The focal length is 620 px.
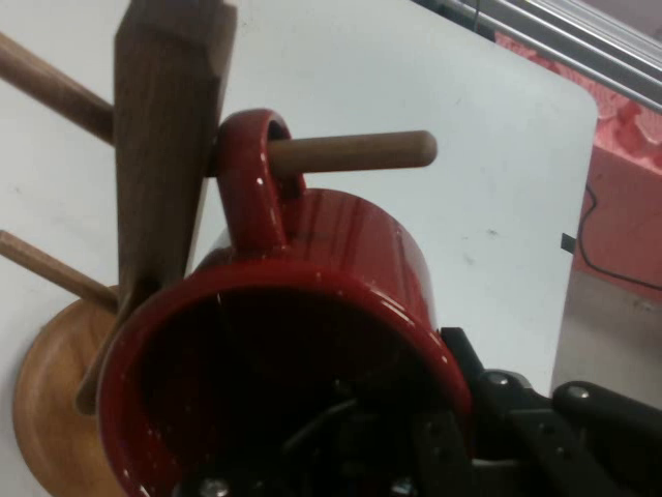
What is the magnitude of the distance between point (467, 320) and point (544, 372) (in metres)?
0.073

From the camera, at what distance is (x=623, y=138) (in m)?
1.075

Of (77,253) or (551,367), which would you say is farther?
(551,367)

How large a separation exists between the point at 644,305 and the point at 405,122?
106.8cm

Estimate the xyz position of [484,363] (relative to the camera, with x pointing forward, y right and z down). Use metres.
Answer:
(0.491, 0.119, 0.091)

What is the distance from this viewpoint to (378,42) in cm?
63.2

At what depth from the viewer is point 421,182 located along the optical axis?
1.840 feet

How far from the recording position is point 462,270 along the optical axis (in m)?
0.527

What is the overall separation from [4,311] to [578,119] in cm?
55.9

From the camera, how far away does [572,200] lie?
601 millimetres

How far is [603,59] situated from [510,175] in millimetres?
400

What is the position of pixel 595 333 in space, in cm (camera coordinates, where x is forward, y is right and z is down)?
(134.4, 56.1, 18.4)

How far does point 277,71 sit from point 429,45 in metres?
0.175

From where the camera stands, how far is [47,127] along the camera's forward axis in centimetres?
48.2

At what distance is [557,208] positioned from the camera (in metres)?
0.591

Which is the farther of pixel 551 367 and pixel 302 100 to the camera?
pixel 302 100

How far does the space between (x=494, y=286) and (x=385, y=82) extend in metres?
0.226

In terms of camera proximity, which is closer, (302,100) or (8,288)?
(8,288)

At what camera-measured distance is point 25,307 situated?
41.5cm

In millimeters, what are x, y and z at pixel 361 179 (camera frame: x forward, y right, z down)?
(544, 26, -59)

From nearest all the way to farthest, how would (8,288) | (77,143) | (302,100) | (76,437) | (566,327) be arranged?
(76,437), (8,288), (77,143), (302,100), (566,327)

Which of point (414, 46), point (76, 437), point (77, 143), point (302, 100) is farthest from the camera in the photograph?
point (414, 46)

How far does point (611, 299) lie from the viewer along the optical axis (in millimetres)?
1399
